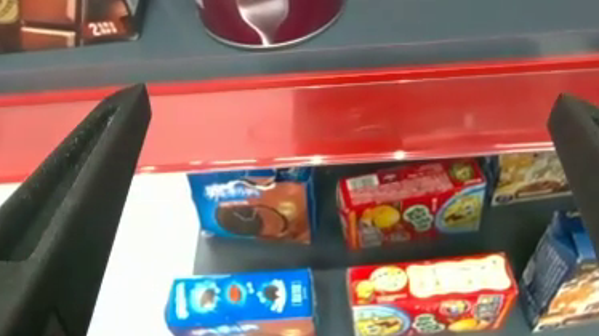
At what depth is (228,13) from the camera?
7.96 inches

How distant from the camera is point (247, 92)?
0.682ft

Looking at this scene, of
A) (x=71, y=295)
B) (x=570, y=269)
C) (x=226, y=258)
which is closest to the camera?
(x=71, y=295)

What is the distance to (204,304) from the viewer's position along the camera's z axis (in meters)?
0.489

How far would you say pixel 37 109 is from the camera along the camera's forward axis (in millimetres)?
216

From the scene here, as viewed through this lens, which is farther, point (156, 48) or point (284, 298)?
point (284, 298)

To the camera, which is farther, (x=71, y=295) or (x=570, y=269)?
(x=570, y=269)

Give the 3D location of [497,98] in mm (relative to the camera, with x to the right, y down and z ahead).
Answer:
(78, -28, 204)

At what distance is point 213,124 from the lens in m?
0.217

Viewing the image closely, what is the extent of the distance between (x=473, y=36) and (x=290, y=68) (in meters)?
0.074

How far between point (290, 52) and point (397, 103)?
0.156ft

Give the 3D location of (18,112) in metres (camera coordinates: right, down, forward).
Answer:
(-0.117, -0.023, 0.217)

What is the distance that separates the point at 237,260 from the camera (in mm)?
607

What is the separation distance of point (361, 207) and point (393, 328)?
12.2 centimetres

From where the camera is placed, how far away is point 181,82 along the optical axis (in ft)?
0.703

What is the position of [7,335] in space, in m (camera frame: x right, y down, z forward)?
(-0.038, 0.022, 0.070)

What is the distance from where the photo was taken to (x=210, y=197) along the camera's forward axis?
0.577 metres

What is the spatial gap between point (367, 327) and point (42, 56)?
38.8 cm

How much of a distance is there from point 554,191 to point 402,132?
458mm

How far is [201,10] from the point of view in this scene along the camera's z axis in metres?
0.212

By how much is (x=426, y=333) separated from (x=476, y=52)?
1.274ft

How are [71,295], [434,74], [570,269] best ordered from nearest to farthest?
[71,295] < [434,74] < [570,269]

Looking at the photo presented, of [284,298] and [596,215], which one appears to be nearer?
[596,215]
